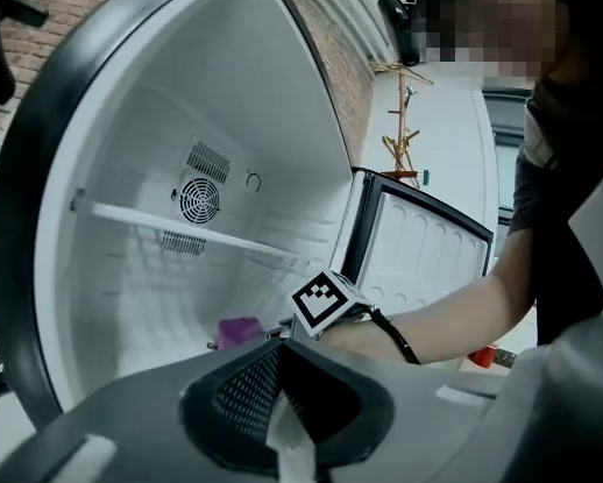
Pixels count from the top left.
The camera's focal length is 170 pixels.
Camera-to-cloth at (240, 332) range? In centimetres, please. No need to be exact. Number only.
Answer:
27
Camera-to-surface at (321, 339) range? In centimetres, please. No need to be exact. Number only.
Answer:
18
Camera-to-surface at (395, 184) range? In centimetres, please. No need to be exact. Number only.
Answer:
35
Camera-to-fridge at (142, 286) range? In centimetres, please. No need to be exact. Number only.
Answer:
21
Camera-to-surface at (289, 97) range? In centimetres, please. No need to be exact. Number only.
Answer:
19
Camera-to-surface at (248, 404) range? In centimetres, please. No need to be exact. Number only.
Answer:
6
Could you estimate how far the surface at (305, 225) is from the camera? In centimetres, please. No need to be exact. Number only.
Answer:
38
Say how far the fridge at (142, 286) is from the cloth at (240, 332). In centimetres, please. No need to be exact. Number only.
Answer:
18
